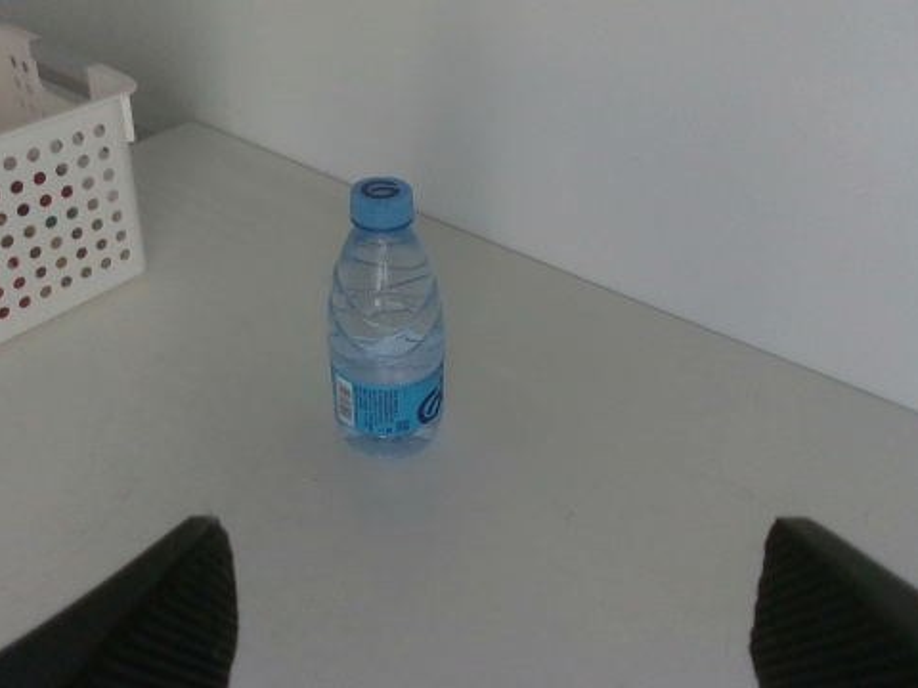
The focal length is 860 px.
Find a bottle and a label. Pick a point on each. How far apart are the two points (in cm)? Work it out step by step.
Bottle: at (385, 304), depth ≈ 43.8 cm
Label: at (389, 411), depth ≈ 47.3 cm
Difference across the image ≈ 5.7 cm
Depth difference = 47.3 - 43.8 = 3.5 cm
Total distance = √(difference across the image² + depth difference²) = √(5.7² + 3.5²) = 6.7 cm
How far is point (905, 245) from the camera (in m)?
0.505
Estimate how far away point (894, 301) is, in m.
0.527
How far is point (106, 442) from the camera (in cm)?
50.6
